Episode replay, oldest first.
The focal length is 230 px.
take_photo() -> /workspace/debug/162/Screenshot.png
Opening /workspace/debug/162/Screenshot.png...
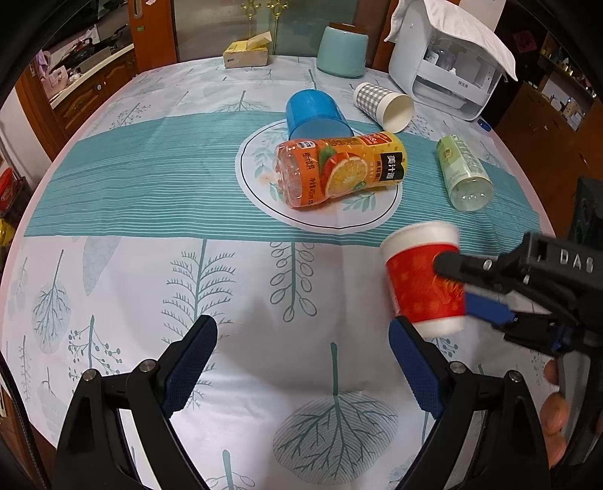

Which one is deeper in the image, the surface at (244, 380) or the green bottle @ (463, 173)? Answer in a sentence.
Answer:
I think the green bottle @ (463, 173).
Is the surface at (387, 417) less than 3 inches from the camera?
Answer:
No.
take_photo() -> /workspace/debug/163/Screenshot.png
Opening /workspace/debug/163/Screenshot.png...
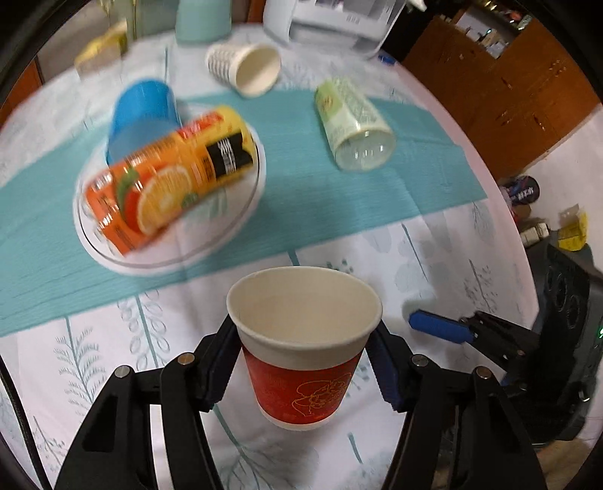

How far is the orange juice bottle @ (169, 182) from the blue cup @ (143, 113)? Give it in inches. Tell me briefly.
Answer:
approx 2.9 inches
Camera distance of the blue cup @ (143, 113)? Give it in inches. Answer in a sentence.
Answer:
It's roughly 4.8 inches from the lens.
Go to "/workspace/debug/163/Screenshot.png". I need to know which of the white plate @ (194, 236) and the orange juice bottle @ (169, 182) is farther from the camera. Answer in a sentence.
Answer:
The farther one is the white plate.
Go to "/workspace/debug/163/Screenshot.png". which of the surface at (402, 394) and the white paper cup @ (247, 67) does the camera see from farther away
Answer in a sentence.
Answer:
The white paper cup @ (247, 67), it's more distant.
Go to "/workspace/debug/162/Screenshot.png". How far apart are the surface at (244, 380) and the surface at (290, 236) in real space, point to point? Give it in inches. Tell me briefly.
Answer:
roughly 5.0 inches
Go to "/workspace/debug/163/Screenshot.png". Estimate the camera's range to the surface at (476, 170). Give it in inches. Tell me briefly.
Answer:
13.5 inches.
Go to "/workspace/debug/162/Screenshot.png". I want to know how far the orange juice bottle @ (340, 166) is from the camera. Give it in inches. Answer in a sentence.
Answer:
The orange juice bottle @ (340, 166) sits about 7.1 inches away.
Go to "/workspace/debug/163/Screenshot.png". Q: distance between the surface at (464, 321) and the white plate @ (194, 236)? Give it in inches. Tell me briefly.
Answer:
Around 9.0 inches, point to point.
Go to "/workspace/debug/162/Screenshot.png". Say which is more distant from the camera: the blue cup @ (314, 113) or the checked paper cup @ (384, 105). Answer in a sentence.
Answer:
The more distant is the checked paper cup.
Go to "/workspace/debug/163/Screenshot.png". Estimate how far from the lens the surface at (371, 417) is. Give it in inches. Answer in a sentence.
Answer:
The surface at (371, 417) sits about 6.0 inches away.
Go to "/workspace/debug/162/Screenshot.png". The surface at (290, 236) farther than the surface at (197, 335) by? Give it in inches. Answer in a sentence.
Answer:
My estimate is 4.5 inches.
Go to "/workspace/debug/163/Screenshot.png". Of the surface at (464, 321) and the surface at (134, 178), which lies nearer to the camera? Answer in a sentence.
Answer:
The closer one is the surface at (134, 178).
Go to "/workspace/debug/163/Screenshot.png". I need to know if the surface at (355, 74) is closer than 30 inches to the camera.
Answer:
Yes.
